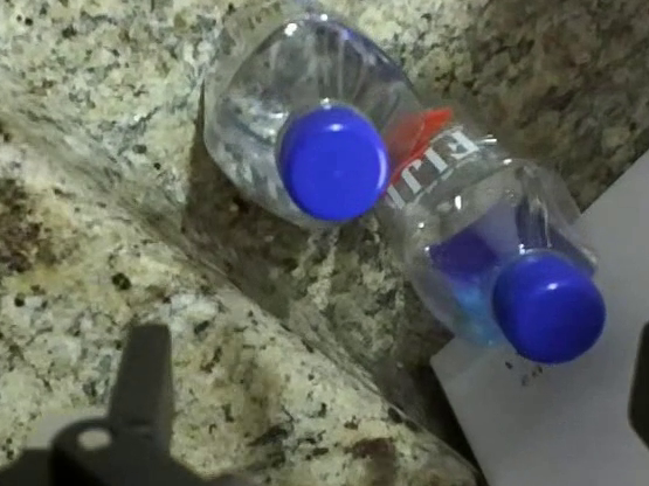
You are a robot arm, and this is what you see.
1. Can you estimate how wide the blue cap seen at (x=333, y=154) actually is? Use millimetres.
29 millimetres
